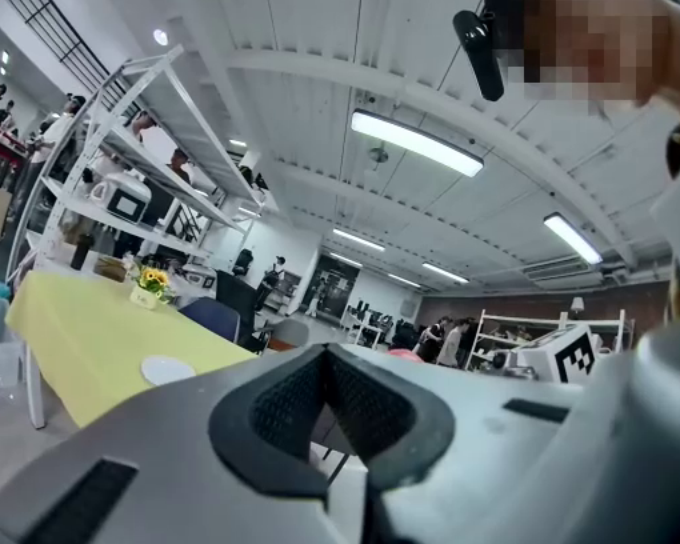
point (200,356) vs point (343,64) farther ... Point (343,64).
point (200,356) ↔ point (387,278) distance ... 5.14 m.
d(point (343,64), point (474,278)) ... 5.16 m.
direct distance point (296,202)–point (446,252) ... 3.60 m.
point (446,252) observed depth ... 4.20 m.
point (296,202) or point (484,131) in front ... Point (484,131).
